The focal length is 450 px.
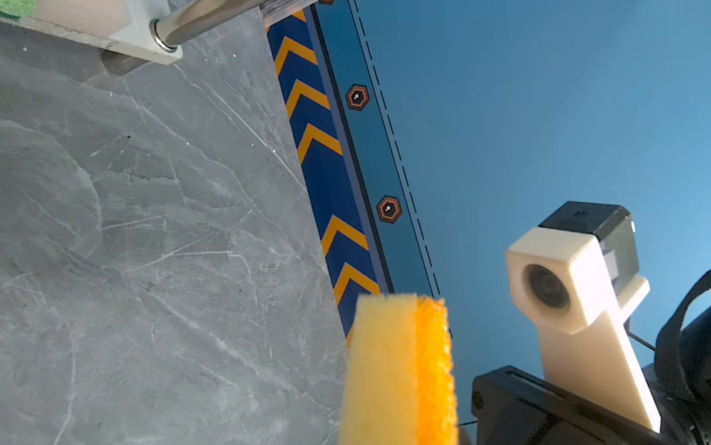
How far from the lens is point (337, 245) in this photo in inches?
31.85

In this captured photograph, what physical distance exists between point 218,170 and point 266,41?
308 millimetres

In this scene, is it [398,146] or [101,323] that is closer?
[101,323]

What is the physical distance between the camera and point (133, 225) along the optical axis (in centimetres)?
44.0

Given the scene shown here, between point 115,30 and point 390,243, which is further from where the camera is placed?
point 390,243

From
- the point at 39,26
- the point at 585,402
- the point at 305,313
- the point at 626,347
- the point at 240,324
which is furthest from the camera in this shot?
the point at 305,313

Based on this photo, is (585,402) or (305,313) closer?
(585,402)

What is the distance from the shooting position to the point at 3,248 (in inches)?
13.54

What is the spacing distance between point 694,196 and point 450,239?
364 mm

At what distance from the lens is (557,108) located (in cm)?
65.8

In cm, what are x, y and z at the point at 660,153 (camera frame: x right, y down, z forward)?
(44.8, -9.4, 60.0)

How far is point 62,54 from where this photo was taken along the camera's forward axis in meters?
0.424

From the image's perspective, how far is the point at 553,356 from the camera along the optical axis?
19.5cm

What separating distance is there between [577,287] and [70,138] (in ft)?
1.377

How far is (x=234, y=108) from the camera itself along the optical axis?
63.7cm

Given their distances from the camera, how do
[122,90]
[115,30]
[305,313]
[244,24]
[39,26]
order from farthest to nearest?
[244,24] > [305,313] > [122,90] > [115,30] > [39,26]

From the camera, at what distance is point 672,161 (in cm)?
59.3

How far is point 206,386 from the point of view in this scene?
464 mm

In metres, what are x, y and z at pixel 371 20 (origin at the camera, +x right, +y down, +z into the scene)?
(0.031, -0.339, 0.786)

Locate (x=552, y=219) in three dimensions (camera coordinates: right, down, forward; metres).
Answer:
(0.083, -0.001, 0.178)

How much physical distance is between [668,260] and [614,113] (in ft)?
0.710

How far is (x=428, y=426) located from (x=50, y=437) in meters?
0.350

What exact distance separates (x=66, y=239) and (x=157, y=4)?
22.1 cm
